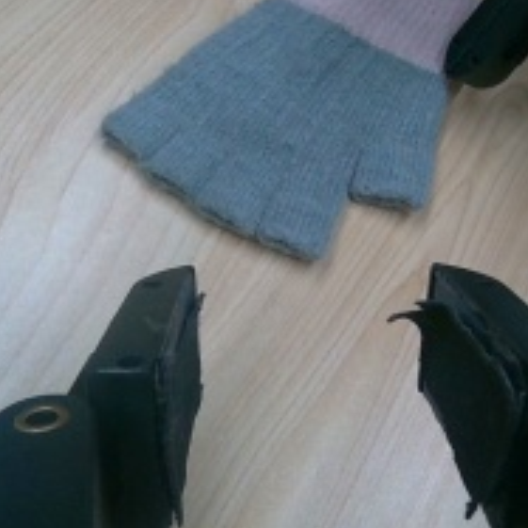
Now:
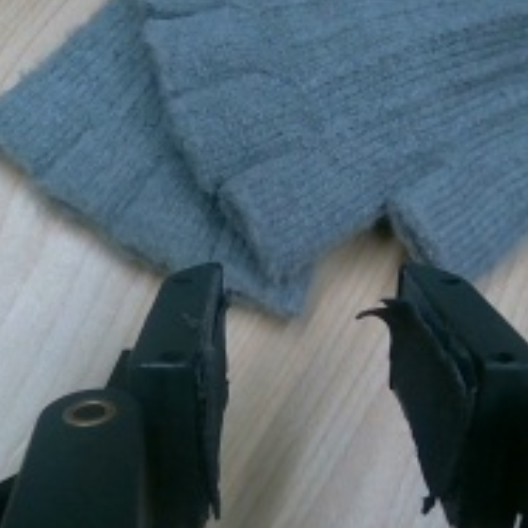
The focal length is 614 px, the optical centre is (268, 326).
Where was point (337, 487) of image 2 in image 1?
[345, 375]
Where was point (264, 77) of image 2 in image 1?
[300, 104]
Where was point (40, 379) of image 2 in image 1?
hidden
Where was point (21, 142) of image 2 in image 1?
[133, 137]
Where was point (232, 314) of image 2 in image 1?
[275, 260]
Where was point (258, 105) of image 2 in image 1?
[296, 123]
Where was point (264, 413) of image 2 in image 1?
[296, 325]
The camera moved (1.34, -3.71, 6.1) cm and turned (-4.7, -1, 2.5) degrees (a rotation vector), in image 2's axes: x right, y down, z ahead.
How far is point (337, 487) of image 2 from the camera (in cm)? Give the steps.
Match in image 1: (345, 375)
Lens distortion: small
With the camera's turn undone = (345, 375) rotated by (4.7, 1, -2.5) degrees = (357, 321)
Parallax in y = 321 - 487 = -166 px
Pixels from centre = 321 - 326 = -5 px
Depth = (focal length * move down - pixels from centre * move ahead) / parallax = (614 * (-3.71) - (-5) * 6.1) / (-166) = (-2277.94 - (-30.5)) / (-166) = -2247.44 / (-166) = 13.5 cm
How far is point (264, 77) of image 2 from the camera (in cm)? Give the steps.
Match in image 1: (300, 104)
Lens distortion: small
With the camera's turn undone = (300, 104) rotated by (4.7, 1, -2.5) degrees = (301, 43)
Parallax in x = 301 - 264 = 37 px
Pixels from centre = 301 - 268 = 33 px
Depth = (focal length * move right - pixels from centre * move ahead) / parallax = (614 * 1.34 - 33 * 6.1) / 37 = (822.76 - 201.3) / 37 = 621.46 / 37 = 16.8 cm
